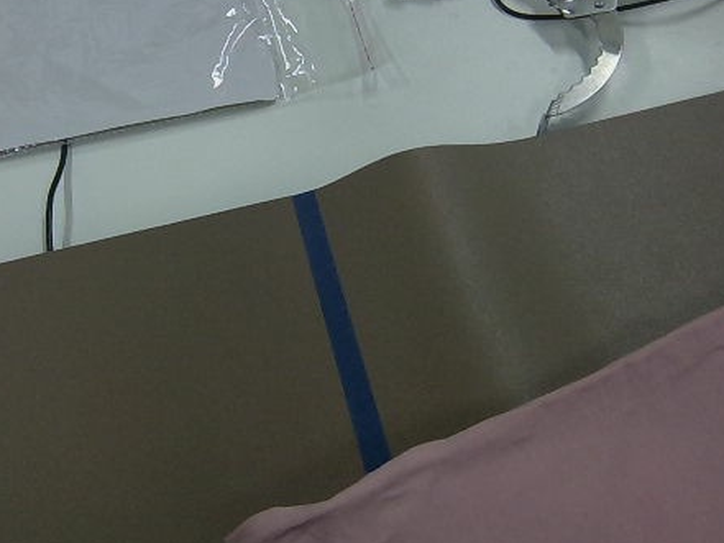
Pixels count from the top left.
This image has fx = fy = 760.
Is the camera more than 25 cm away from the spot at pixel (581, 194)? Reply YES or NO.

YES

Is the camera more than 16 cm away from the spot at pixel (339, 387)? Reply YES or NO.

YES

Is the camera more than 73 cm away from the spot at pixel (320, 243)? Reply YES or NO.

NO

